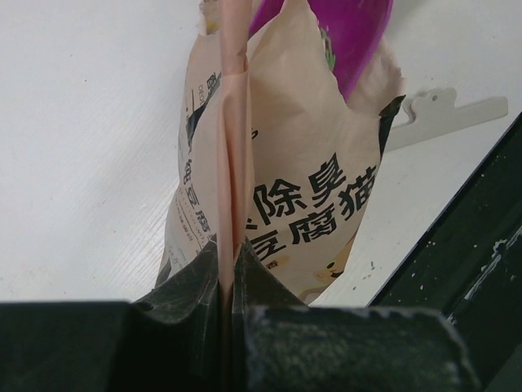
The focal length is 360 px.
Query: In a left-right flipped copy of this image, is the gripper to the right or left of the purple scoop near (351, 20)?
A) left B) right
Result: B)
Query: Is it false that the purple scoop near (351, 20) sits right of the photo's centre?
A) no B) yes
Result: A)
